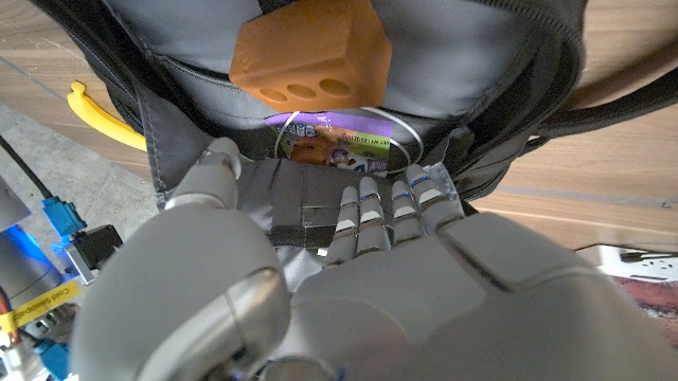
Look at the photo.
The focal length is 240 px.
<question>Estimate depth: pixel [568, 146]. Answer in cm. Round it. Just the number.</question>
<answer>29</answer>
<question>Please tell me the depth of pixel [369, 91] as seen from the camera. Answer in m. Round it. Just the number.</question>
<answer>0.15</answer>
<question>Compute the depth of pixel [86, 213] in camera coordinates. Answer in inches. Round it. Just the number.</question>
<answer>27</answer>
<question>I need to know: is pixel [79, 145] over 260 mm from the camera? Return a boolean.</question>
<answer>True</answer>
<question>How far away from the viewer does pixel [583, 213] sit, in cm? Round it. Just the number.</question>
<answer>42</answer>
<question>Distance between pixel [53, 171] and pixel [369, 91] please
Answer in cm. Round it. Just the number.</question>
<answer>88</answer>
